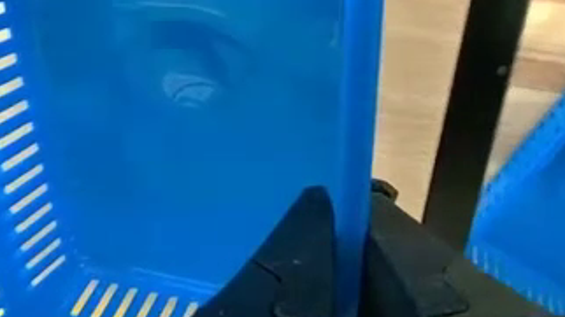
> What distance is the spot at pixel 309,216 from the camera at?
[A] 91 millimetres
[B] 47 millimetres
A
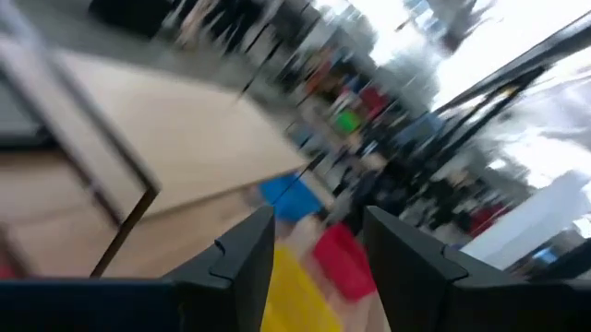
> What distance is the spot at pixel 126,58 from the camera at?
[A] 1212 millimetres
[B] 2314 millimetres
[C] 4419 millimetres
B
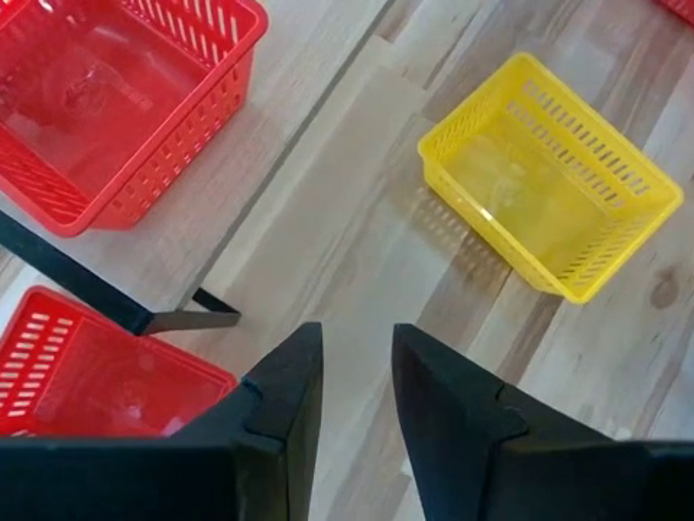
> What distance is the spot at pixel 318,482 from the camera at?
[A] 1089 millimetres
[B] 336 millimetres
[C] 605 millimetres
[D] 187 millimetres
B
